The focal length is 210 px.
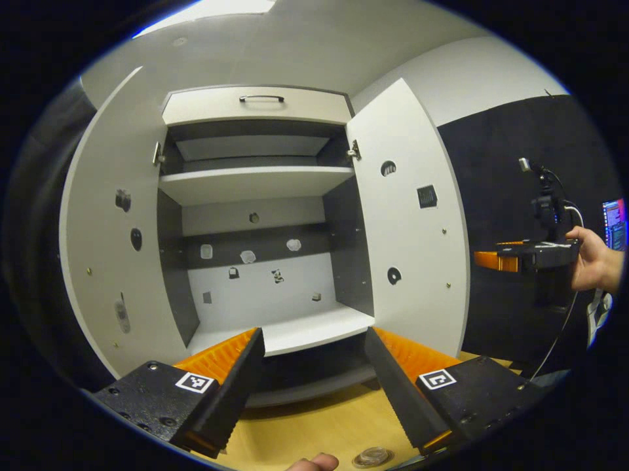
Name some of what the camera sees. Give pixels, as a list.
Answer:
- wooden table (314, 428)

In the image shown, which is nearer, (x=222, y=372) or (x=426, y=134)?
(x=222, y=372)

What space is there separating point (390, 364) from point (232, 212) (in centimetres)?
65.5

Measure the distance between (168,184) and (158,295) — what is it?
28.0cm

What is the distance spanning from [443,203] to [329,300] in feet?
1.874

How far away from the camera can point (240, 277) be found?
0.623 m

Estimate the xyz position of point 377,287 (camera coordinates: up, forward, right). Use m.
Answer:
(-0.138, 0.461, 0.148)

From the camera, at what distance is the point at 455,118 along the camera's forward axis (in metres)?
1.017

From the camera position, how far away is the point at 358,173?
49.3 centimetres

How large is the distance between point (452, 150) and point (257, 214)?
1.338 meters

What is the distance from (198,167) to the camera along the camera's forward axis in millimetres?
610

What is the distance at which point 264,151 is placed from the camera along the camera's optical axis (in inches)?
25.72

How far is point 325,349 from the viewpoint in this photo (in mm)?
665

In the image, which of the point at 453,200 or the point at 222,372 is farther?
the point at 453,200

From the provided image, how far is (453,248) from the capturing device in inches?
10.61

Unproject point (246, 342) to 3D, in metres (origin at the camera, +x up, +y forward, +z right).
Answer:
(-0.082, 0.119, -0.046)

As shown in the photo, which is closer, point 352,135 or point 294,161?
point 352,135

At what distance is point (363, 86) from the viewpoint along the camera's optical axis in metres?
1.852
